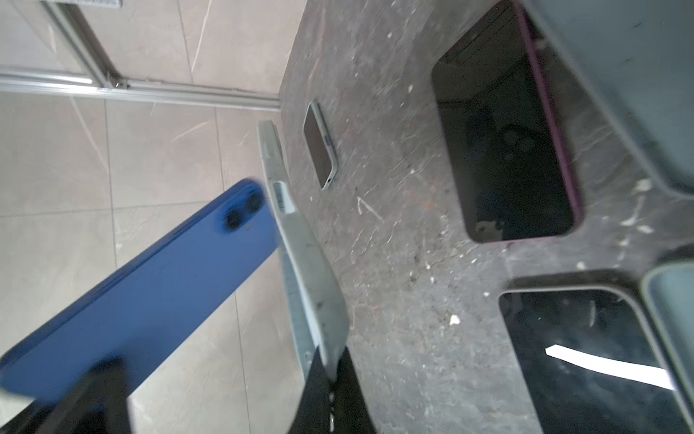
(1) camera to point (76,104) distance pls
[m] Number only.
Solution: 0.59
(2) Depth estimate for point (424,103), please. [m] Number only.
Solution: 0.23
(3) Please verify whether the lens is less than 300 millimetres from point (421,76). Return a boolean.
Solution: true
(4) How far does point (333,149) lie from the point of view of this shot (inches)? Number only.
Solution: 17
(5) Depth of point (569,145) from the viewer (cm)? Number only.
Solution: 14
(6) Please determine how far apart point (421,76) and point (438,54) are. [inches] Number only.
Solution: 1
